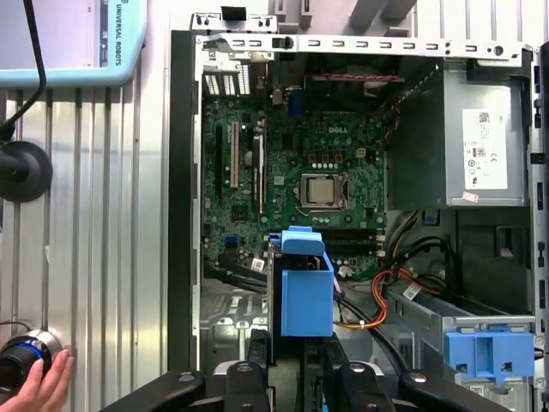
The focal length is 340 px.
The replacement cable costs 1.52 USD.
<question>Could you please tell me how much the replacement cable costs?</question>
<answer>The replacement cable costs 1.52 USD.</answer>
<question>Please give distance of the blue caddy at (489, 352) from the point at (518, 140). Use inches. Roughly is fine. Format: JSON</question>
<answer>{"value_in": 8}</answer>
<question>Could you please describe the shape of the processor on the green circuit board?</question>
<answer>The processor is roughly square.</answer>
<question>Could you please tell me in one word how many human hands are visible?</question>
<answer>One</answer>
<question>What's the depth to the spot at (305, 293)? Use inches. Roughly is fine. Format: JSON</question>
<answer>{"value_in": 5}</answer>
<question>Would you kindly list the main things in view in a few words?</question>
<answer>Open computer case, motherboard, processor, power supply, cables, gripper, hand</answer>
